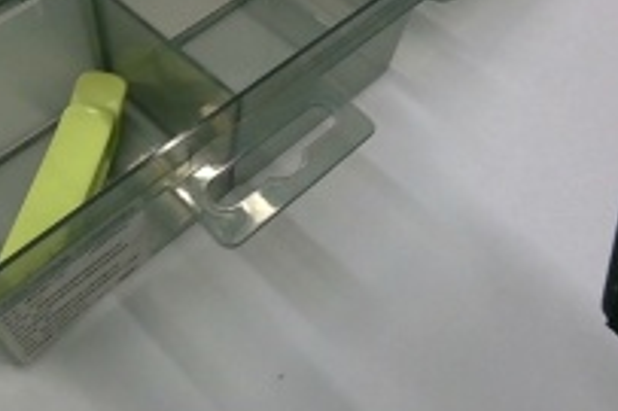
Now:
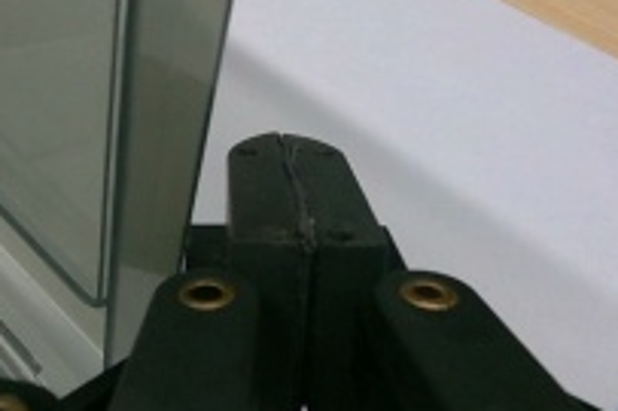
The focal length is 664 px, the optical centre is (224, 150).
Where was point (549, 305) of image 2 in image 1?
out of view
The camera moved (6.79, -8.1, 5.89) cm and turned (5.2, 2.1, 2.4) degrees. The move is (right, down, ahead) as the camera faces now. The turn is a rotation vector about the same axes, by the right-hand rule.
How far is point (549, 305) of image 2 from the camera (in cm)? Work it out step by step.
Same point in image 1: out of view, so can't triangulate
Depth: about 16.4 cm
